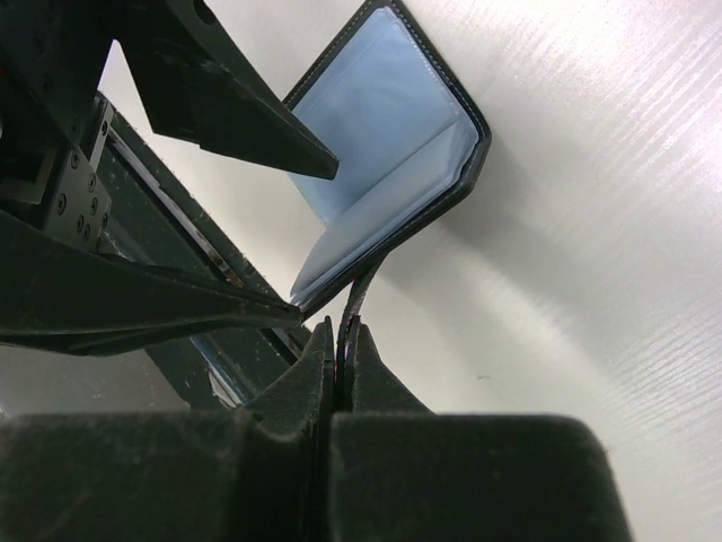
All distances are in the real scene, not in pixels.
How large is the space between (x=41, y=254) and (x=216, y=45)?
0.088 metres

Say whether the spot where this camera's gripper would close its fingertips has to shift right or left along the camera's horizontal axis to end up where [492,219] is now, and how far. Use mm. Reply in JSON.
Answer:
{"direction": "right", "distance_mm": 65}

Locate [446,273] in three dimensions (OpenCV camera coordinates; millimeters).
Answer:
(41, 0, 223)

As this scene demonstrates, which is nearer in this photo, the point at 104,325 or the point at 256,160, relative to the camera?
the point at 104,325

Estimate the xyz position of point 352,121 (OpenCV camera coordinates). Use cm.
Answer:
(-0.6, -7.5, 21.9)

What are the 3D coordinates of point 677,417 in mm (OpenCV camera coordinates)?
(132, 60, 184)

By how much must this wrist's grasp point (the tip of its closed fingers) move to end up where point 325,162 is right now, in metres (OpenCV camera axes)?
(-0.010, -0.067, 0.039)

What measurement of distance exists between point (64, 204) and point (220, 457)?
12.7cm

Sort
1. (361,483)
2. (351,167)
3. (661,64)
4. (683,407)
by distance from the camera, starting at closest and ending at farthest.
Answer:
(361,483) → (661,64) → (683,407) → (351,167)

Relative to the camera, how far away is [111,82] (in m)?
0.324

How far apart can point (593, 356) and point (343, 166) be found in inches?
5.87

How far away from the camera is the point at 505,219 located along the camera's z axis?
20.1 centimetres

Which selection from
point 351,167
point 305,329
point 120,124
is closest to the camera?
point 351,167

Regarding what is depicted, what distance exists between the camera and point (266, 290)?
1.000 feet

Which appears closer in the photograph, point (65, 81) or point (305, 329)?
point (65, 81)

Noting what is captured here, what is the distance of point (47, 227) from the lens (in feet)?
0.390

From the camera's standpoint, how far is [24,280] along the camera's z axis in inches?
3.30

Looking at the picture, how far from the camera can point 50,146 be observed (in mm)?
120

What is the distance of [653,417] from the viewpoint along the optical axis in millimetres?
189

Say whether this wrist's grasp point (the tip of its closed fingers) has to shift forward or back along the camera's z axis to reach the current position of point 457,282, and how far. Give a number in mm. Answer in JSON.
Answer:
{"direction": "forward", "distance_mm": 72}

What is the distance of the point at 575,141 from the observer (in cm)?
17.9

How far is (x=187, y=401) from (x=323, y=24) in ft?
0.996

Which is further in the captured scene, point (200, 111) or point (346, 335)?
point (200, 111)

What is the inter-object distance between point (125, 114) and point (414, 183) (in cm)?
26.6

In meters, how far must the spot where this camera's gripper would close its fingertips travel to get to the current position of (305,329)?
0.146

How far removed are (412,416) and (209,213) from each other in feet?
0.966

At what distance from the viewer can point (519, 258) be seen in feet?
0.663
